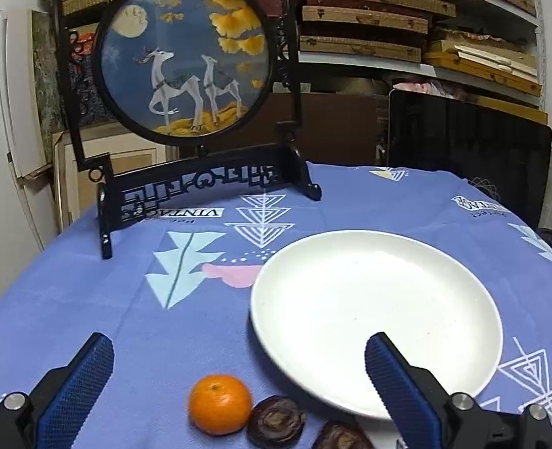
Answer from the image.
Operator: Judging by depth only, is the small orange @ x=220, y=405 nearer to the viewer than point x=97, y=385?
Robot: nope
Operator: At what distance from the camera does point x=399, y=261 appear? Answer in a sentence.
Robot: The depth is 367 millimeters.
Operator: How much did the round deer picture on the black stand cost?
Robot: Can't tell its price from a photo.
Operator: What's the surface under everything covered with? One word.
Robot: Tablecloth
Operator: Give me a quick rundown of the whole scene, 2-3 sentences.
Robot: A white round plate sits empty on a blue patterned cloth, with a small orange fruit and two dark brown roundish items near the front edge. Behind it is a black ornate stand holding a round picture of two white deer. Shelves with stacked flat items and a dark screen-like panel are in the background, and the gripper's two blue-padded fingers show at the bottom.
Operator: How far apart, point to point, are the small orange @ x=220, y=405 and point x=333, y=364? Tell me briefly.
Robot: Estimated: 107 millimeters.
